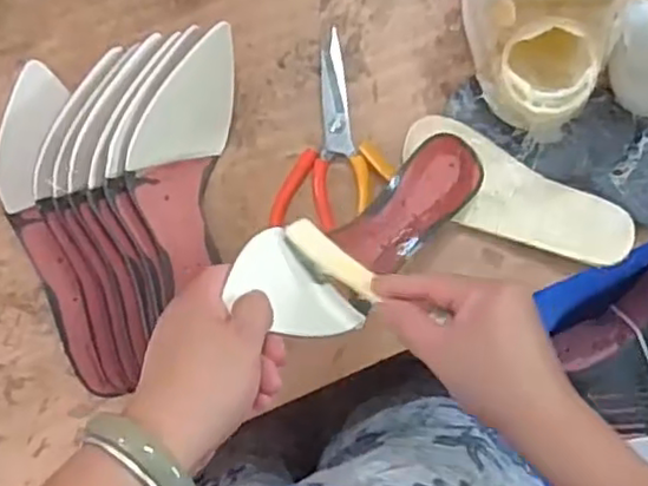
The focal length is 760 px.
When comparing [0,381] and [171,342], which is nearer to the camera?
[171,342]

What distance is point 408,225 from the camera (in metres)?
0.54

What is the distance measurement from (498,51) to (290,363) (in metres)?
0.28

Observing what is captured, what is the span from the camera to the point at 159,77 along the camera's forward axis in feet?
1.75

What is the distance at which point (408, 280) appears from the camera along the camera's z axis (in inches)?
17.79

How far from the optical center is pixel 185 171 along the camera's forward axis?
58.9 centimetres

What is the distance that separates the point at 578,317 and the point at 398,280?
39.7 cm

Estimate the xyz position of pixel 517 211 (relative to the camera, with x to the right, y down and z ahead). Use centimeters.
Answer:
(14.9, -2.4, 58.1)

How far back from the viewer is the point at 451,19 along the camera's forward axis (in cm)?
59.0

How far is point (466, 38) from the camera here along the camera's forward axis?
585mm

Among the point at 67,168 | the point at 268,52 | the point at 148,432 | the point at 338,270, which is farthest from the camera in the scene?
the point at 268,52

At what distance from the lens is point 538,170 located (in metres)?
0.58

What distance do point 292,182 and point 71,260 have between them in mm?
177

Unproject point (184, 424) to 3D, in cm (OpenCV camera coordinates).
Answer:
(-6.5, 8.5, 35.8)

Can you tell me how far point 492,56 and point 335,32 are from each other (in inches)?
4.92

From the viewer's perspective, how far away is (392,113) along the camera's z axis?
59.5cm

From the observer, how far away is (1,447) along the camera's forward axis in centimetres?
62.4

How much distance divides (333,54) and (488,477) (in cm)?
34.0

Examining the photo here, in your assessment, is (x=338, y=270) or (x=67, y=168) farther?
(x=67, y=168)

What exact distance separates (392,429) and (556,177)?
23.9 cm

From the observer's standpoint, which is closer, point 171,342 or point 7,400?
point 171,342

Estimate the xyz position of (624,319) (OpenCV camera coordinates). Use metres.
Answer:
(0.307, 0.078, 0.765)

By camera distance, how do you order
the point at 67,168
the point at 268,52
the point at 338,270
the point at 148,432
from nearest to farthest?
1. the point at 148,432
2. the point at 338,270
3. the point at 67,168
4. the point at 268,52
